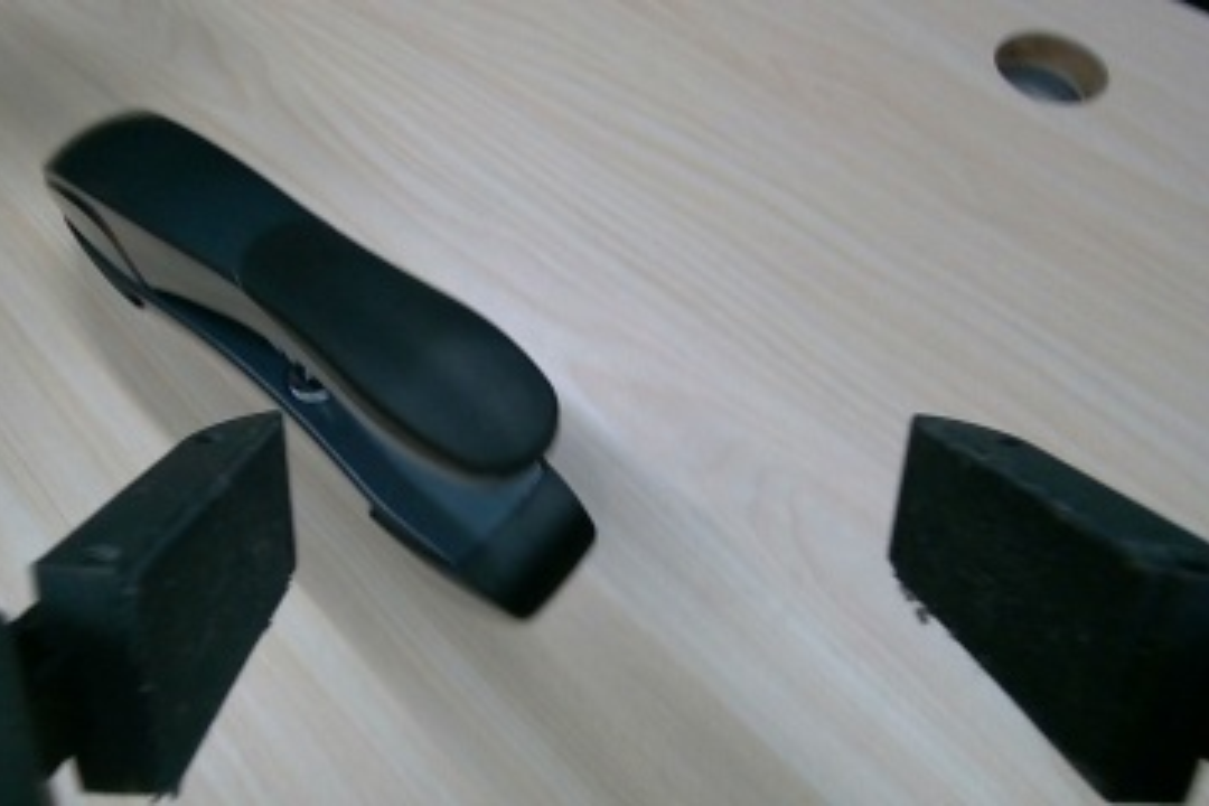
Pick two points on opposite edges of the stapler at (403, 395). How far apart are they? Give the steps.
Physical size ≈ 21.2 cm
Edges: (100, 124), (584, 556)
Apparent size = √((584 − 100)² + (556 − 124)²) = 649 px
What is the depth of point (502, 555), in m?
0.223
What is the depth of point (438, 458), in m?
0.175
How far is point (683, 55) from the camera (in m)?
0.345
